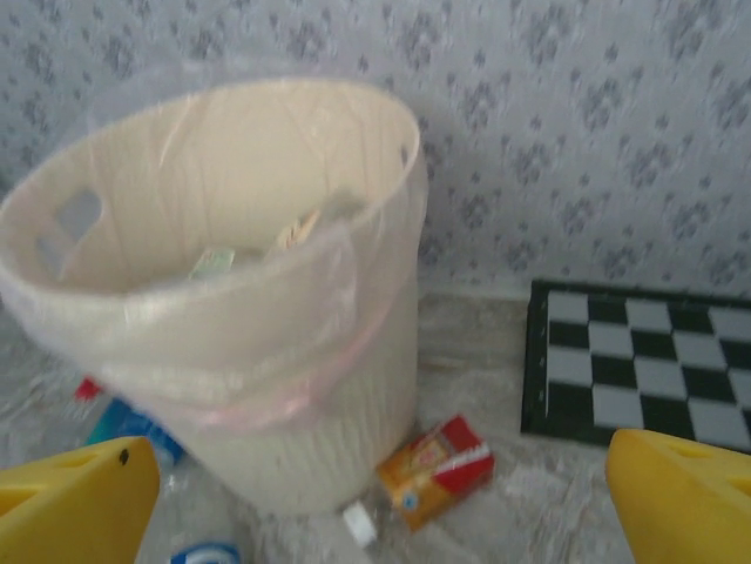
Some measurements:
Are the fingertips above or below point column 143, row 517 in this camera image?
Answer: Above.
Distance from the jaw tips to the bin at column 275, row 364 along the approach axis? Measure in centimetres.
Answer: Roughly 12.1 cm.
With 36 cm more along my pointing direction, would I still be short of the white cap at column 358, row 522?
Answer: No.
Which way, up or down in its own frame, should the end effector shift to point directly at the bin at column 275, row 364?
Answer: Down.
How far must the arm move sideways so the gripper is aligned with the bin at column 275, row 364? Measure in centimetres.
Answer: Left 5.2 cm.
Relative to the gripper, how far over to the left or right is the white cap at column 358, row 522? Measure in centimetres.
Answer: Left 1.5 cm.
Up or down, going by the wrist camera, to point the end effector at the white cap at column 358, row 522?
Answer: Down.
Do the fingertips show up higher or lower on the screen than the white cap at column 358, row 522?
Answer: Higher.
